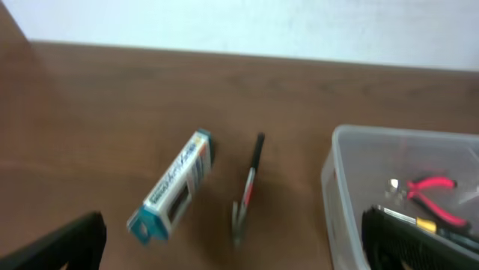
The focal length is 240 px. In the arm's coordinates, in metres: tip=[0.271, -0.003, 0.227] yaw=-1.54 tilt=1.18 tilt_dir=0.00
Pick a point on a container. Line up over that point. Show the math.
Container: pixel (378, 154)
Where the gripper would land: below the picture
Offset right in the picture ≈ 0.207 m
Offset up in the picture ≈ 0.170 m
Picture right, in the arm's axes = (cos(yaw), sin(yaw)) = (cos(-1.54), sin(-1.54)) = (0.031, -1.000)
Picture up, in the arm's axes = (-sin(yaw), cos(yaw)) = (1.000, 0.031)
Move = offset right × picture right + offset up × picture up = 0.207 × (0.031, -1.000) + 0.170 × (1.000, 0.031) = (0.176, -0.202) m
Goal = tip + move = (0.271, -0.003) + (0.176, -0.202) = (0.447, -0.205) m
Distance to move = √(0.176² + (-0.202)²) = 0.268 m
Lined up to begin with (within 0.02 m)? 0.268 ≥ 0.02, so no
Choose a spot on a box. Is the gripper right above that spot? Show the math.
Box: pixel (152, 222)
Where the gripper would land: below the picture
Offset right in the picture ≈ -0.087 m
Offset up in the picture ≈ 0.067 m
Picture right, in the arm's axes = (cos(yaw), sin(yaw)) = (cos(-1.54), sin(-1.54)) = (0.031, -1.000)
Picture up, in the arm's axes = (-sin(yaw), cos(yaw)) = (1.000, 0.031)
Move = offset right × picture right + offset up × picture up = -0.087 × (0.031, -1.000) + 0.067 × (1.000, 0.031) = (0.064, 0.089) m
Goal = tip + move = (0.271, -0.003) + (0.064, 0.089) = (0.335, 0.086) m
Distance to move = √(0.064² + 0.089²) = 0.110 m
Lined up (within 0.02 m)? 0.110 ≥ 0.02, so no
